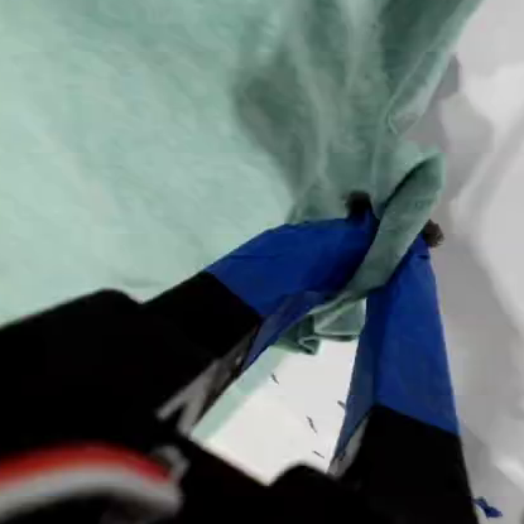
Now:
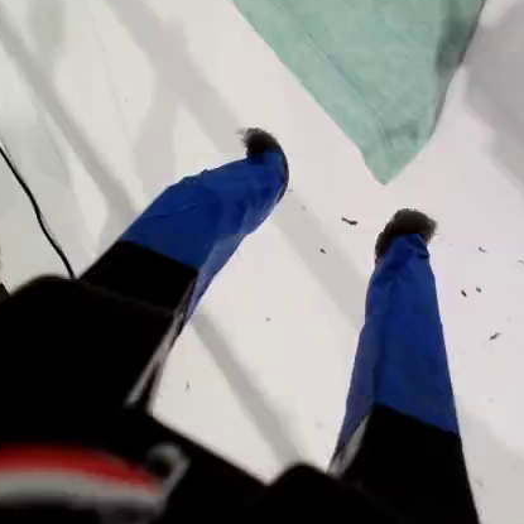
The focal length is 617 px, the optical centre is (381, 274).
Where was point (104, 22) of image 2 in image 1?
out of view
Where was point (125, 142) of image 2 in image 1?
out of view
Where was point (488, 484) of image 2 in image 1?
out of view
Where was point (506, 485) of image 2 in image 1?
out of view
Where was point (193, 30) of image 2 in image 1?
out of view
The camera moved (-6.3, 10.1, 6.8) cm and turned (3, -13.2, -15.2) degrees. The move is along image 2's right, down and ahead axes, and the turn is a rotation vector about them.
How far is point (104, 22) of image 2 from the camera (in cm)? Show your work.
Same point in image 1: out of view, so can't triangulate
Depth ≈ 37.9 cm
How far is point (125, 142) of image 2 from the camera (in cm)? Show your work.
Same point in image 1: out of view, so can't triangulate
Depth ≈ 41.6 cm
